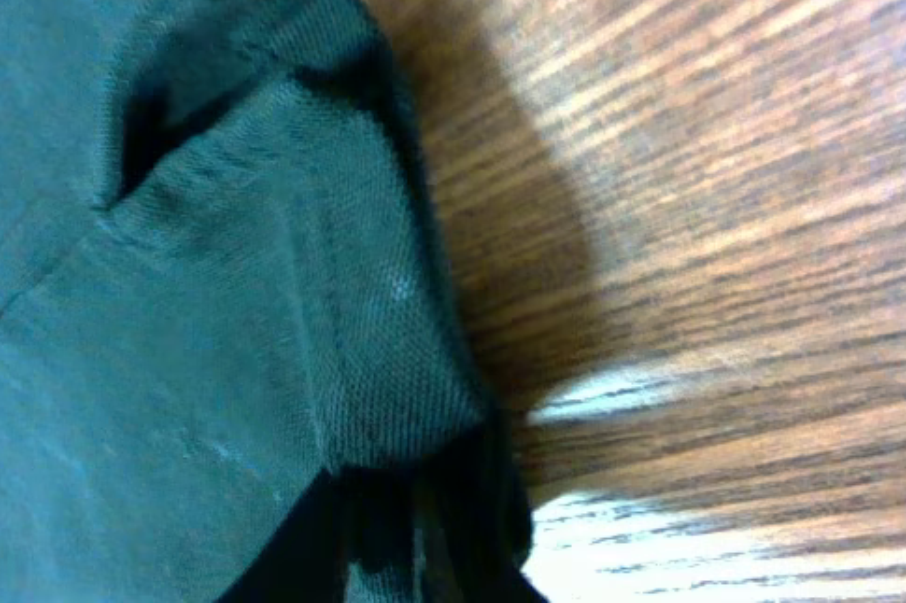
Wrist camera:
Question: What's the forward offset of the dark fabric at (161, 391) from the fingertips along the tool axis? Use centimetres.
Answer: 3.2 cm.

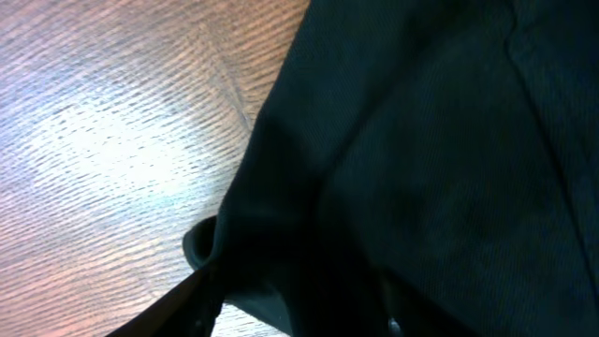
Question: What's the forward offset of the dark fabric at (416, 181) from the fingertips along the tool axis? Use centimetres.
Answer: 2.4 cm.

